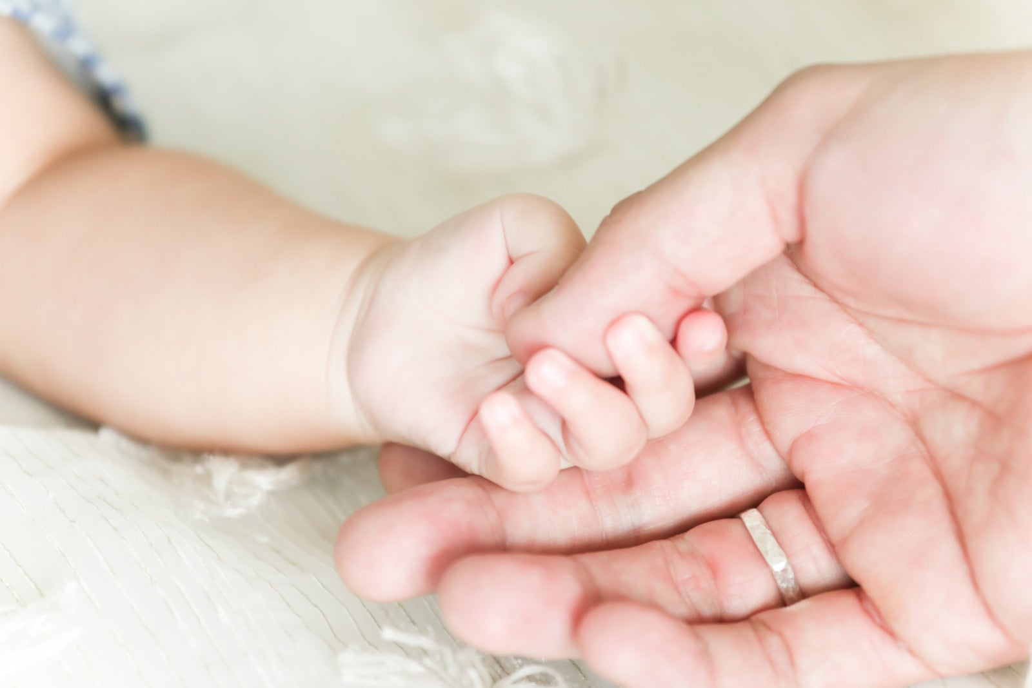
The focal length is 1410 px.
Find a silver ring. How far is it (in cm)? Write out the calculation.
Pixel: (772, 555)
Opposite edges: (748, 510), (797, 601)
Size in pixels = sqrt((797 - 748)^2 + (601 - 510)^2) = 103 px
Actual size ≈ 1.8 cm
Distance = focal length * actual size / size in pixels = 1410 * 1.8 / 103 = 24.6 cm
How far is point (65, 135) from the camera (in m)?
0.342
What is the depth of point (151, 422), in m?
0.304
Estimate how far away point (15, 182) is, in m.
0.333
